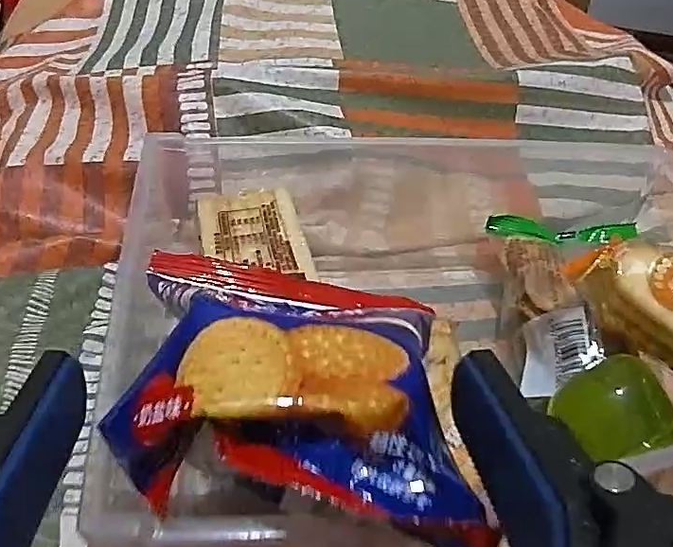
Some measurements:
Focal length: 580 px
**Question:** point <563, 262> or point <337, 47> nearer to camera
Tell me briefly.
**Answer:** Point <563, 262> is the nearer one.

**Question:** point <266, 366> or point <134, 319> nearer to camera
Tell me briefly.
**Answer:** Point <266, 366> is the nearer one.

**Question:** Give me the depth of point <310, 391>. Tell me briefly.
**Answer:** The depth is 10.3 centimeters.

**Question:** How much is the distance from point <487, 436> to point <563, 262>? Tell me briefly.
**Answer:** Looks like 16.6 centimeters.

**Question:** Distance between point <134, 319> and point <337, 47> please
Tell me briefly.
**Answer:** The distance is about 28.7 centimeters.

